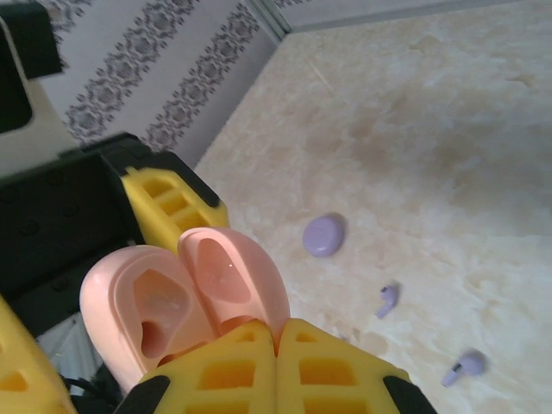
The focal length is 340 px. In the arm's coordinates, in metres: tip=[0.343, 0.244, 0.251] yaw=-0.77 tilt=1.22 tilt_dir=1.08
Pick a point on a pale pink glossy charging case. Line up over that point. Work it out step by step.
Pale pink glossy charging case: at (153, 305)
Where the gripper would land: (278, 338)
Error right in the image ~ -0.017 m
Error up in the image ~ 0.005 m
Image right, in the arm's axes = (cos(yaw), sin(yaw)) = (cos(-0.77), sin(-0.77)) = (0.718, -0.696)
Image up, in the arm's axes = (-sin(yaw), cos(yaw)) = (0.696, 0.718)
Move = error right * image right + error up * image up = -0.017 * (0.718, -0.696) + 0.005 * (0.696, 0.718) = (-0.009, 0.015) m
New position = tip + move = (0.343, 0.244) + (-0.009, 0.015) = (0.334, 0.259) m
Length of the move = sqrt((-0.009)**2 + 0.015**2) = 0.017 m
Lined up before moving (within 0.02 m)? 0.017 < 0.02, so yes
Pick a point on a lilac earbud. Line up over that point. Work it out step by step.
Lilac earbud: at (472, 362)
Where the gripper would land: (278, 338)
Error right in the image ~ 0.008 m
Error up in the image ~ 0.039 m (measured parallel to the ground, though from here the point appears below the landing spot)
Image right, in the arm's axes = (cos(yaw), sin(yaw)) = (cos(-0.77), sin(-0.77)) = (0.718, -0.696)
Image up, in the arm's axes = (-sin(yaw), cos(yaw)) = (0.696, 0.718)
Move = error right * image right + error up * image up = 0.008 * (0.718, -0.696) + 0.039 * (0.696, 0.718) = (0.033, 0.022) m
New position = tip + move = (0.343, 0.244) + (0.033, 0.022) = (0.376, 0.266) m
Length of the move = sqrt(0.033**2 + 0.022**2) = 0.040 m
Lined up before moving (within 0.02 m)? 0.040 >= 0.02, so no
